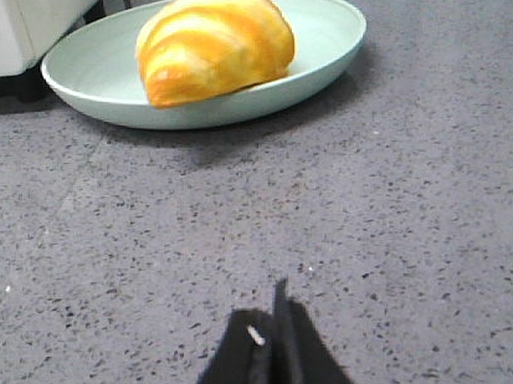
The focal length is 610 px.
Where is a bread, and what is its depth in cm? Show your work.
Location: (214, 40)
Edge pixels: (137, 62), (286, 19)
Apparent span = sqrt((286 - 137)^2 + (62 - 19)^2) = 155 px
Real span: about 7.8 cm
Distance = focal length * real span / apparent span = 610 * 7.8 / 155 = 30.7 cm
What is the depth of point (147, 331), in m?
0.21
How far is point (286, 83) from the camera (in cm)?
30.4
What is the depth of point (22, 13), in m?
0.35
